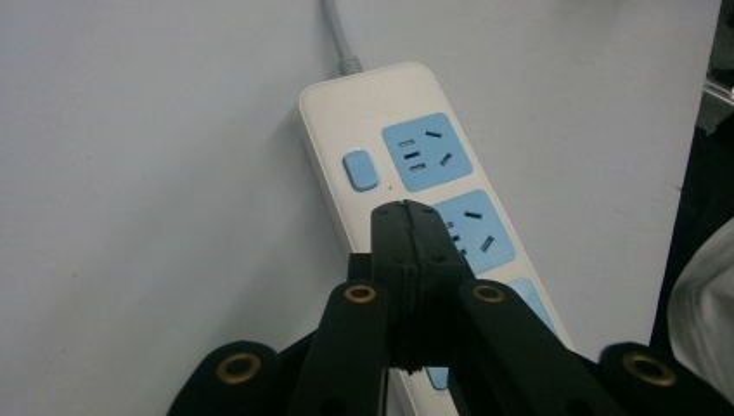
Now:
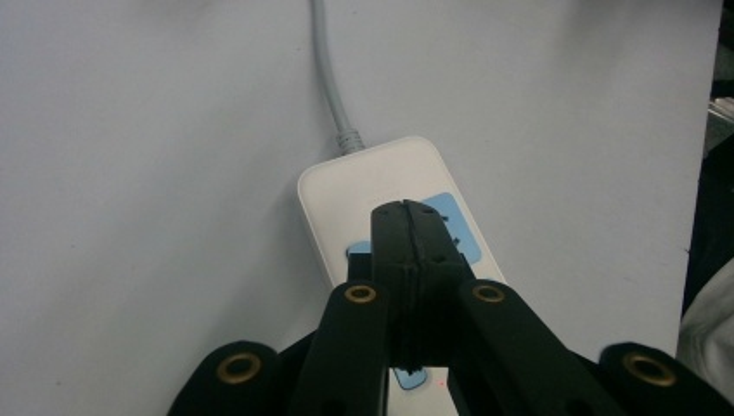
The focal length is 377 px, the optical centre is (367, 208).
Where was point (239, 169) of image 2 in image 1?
[245, 96]
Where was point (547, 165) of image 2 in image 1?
[544, 105]
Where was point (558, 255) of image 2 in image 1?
[551, 186]
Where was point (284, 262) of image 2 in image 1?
[285, 180]
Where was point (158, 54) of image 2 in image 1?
out of view
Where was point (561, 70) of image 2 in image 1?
[561, 19]
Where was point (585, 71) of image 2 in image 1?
[585, 21]
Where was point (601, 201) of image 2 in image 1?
[596, 140]
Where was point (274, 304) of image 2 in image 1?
[274, 216]
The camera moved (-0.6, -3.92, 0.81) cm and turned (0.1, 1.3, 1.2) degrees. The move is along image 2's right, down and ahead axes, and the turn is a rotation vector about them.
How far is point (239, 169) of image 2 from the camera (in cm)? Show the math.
Same point in image 1: (245, 96)
Lens distortion: small
Without the rotation = (245, 96) rotated by (-0.1, -1.3, -1.2) degrees = (233, 99)
Shift in y = 99 - 169 = -70 px
Pixels from centre = 99 - 208 = -109 px
Depth = (focal length * move down - pixels from centre * move ahead) / shift = (377 * (-3.92) - (-109) * 0.81) / (-70) = (-1477.84 - (-88.29)) / (-70) = -1389.55 / (-70) = 19.9 cm
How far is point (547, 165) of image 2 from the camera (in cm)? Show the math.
Same point in image 1: (544, 105)
Lens distortion: small
Without the rotation = (544, 105) rotated by (-0.1, -1.3, -1.2) degrees = (531, 103)
Shift in y = 103 - 165 = -62 px
Pixels from centre = 103 - 208 = -105 px
Depth = (focal length * move down - pixels from centre * move ahead) / shift = (377 * (-3.92) - (-105) * 0.81) / (-62) = (-1477.84 - (-85.05)) / (-62) = -1392.79 / (-62) = 22.5 cm
